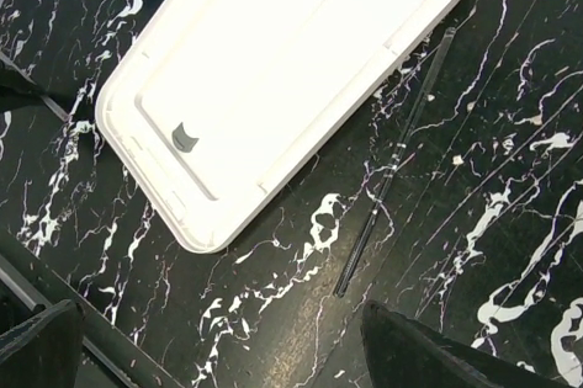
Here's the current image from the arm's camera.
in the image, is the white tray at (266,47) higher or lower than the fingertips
higher
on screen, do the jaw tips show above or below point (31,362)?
above
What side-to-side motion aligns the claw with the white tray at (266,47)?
3.4 cm right
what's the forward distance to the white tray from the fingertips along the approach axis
about 30.4 cm
